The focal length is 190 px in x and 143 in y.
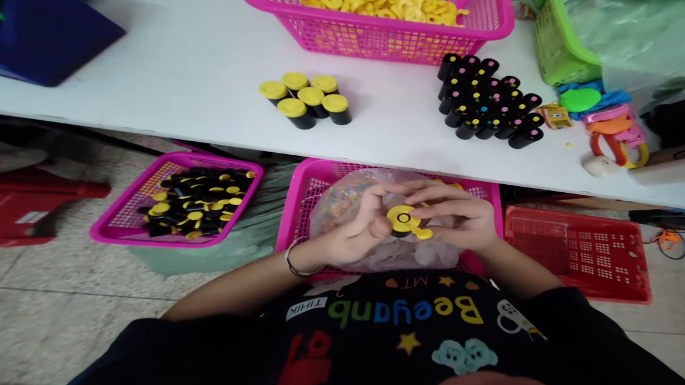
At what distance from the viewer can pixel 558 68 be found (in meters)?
0.215

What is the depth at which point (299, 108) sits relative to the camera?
0.273 metres

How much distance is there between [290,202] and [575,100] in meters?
0.531

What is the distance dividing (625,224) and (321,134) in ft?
4.299

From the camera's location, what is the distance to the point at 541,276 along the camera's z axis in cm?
19.6

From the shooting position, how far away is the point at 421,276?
0.250m

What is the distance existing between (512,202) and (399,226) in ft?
3.075

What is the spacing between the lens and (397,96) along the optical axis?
0.977 ft

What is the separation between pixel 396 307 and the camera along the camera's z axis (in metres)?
0.221

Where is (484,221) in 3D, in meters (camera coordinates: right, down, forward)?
(0.140, 0.041, 0.167)

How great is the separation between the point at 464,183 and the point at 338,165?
25.5 centimetres

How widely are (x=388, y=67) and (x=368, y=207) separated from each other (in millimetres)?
322

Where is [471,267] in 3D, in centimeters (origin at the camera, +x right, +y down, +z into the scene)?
(21.8, 17.7, 29.7)

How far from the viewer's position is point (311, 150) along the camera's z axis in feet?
1.008

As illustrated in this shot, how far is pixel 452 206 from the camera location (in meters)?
0.162

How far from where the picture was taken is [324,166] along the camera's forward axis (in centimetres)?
36.9

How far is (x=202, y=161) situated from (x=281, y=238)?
2.223 feet

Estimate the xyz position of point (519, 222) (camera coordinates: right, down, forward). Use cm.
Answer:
(91.9, 22.6, 81.2)
